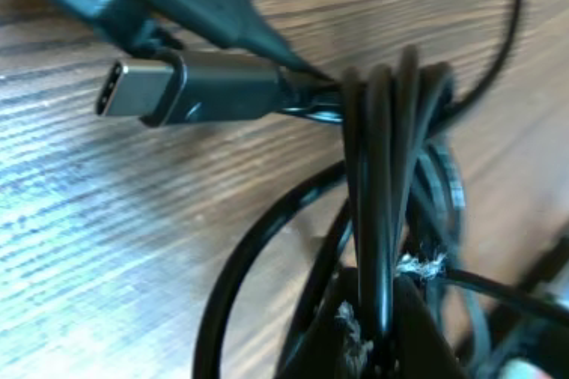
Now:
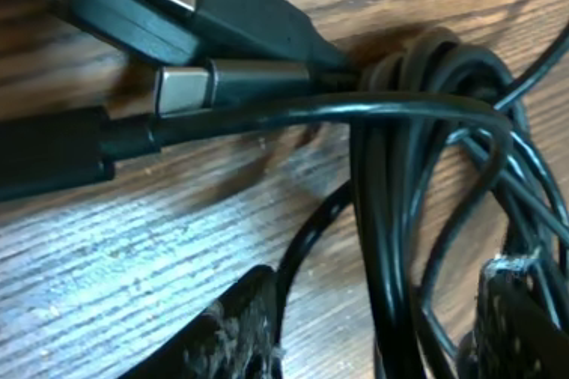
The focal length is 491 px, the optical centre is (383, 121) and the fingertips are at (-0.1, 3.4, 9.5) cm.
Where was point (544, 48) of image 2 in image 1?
[421, 26]
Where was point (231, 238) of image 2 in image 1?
[124, 179]
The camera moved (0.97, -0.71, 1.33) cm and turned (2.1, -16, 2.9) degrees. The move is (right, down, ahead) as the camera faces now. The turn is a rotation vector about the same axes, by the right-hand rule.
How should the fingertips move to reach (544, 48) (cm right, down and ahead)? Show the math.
Same point in image 1: (421, 26)
Lens distortion: small
Without the rotation = (421, 26) rotated by (-2.1, 16, -2.9) degrees = (560, 34)
Shift in x = 560 - 544 = 16 px
Pixels from centre = 560 - 383 = 177 px
Depth = (focal length * move right - pixels from centre * move ahead) / shift = (491 * 0.97 - 177 * 1.33) / 16 = (476.27 - 235.41) / 16 = 240.86 / 16 = 15.1 cm
Right of the camera = (x - centre x) * depth / focal length = (544 - 383) * 15.1 / 491 = 5.0 cm
Down from the camera = (y - centre y) * depth / focal length = (48 - 121) * 15.1 / 491 = -2.2 cm
From the fingertips = (right, down, depth) - fingertips = (5.0, -2.2, 15.1) - (-0.1, 3.4, 9.5) = (5.1, -5.6, 5.6) cm
Would the fingertips close on that exact spot? no
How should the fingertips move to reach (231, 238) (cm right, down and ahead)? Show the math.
Same point in image 1: (124, 179)
Lens distortion: small
Without the rotation = (124, 179) rotated by (-2.1, 16, -2.9) degrees = (283, 200)
Shift in x = 283 - 231 = 52 px
Pixels from centre = 283 - 383 = -100 px
Depth = (focal length * move right - pixels from centre * move ahead) / shift = (491 * 0.97 - (-100) * 1.33) / 52 = (476.27 - (-133)) / 52 = 609.27 / 52 = 11.7 cm
Right of the camera = (x - centre x) * depth / focal length = (231 - 383) * 11.7 / 491 = -3.6 cm
Down from the camera = (y - centre y) * depth / focal length = (238 - 121) * 11.7 / 491 = 2.8 cm
From the fingertips = (right, down, depth) - fingertips = (-3.6, 2.8, 11.7) - (-0.1, 3.4, 9.5) = (-3.5, -0.6, 2.2) cm
Would the fingertips close on that exact spot? no
